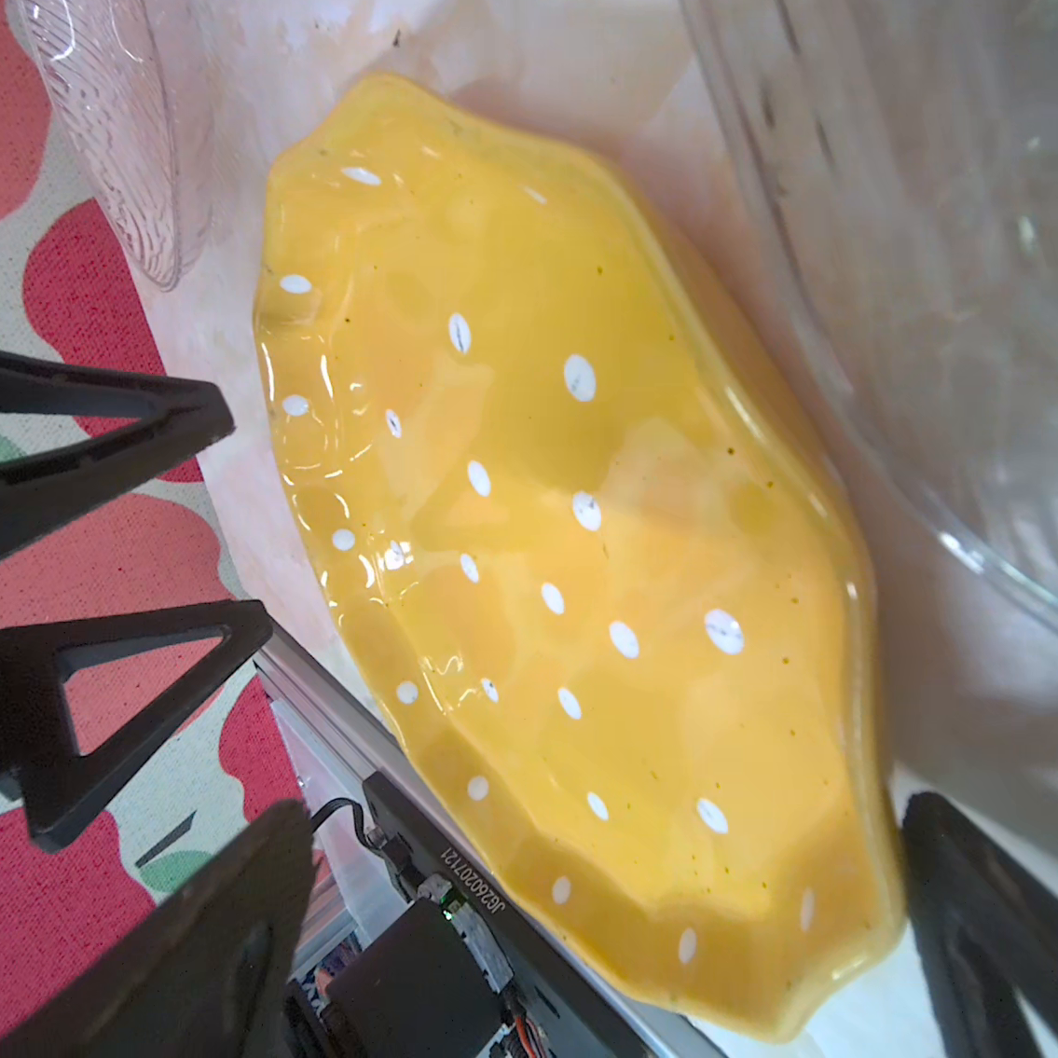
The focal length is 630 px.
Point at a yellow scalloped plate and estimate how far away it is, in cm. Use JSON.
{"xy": [578, 528], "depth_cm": 12.8}
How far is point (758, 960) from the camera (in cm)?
12.4
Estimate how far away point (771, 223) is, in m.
0.09
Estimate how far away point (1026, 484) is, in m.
0.08
